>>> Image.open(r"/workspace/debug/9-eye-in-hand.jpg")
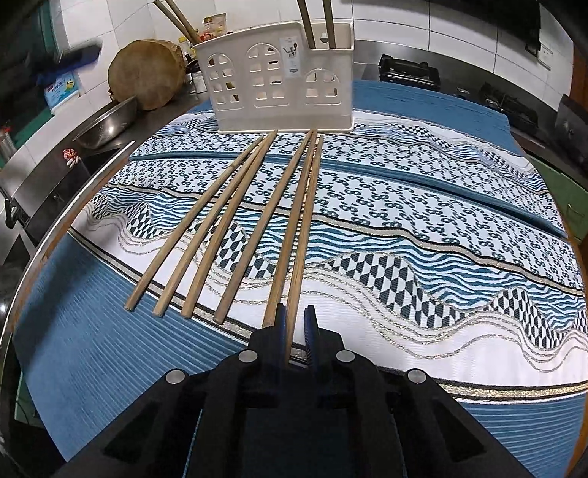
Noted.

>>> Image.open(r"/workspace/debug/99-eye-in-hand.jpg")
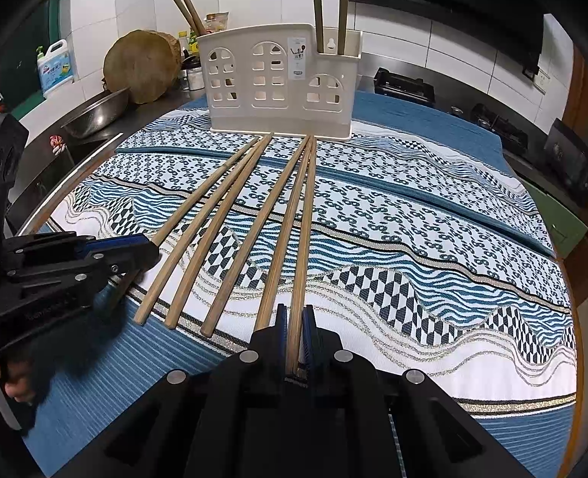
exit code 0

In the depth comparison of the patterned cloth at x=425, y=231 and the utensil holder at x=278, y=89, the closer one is the patterned cloth.
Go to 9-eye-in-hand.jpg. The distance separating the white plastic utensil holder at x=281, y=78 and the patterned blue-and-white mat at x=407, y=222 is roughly 20.7 centimeters.
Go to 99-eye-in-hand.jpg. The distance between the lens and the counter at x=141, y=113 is 52.1 centimeters.
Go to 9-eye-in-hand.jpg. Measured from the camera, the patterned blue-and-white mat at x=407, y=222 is 16.7 centimeters away.
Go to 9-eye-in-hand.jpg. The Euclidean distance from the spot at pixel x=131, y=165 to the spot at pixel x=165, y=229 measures 22.4 centimeters.
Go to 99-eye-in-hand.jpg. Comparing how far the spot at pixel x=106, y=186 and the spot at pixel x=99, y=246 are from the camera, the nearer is the spot at pixel x=99, y=246.
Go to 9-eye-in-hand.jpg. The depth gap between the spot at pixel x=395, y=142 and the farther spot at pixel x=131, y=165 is 7.2 centimeters.
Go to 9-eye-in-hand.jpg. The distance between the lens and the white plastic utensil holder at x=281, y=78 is 22.3 centimeters.
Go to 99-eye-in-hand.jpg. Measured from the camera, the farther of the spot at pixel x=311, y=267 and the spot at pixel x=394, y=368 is the spot at pixel x=311, y=267.
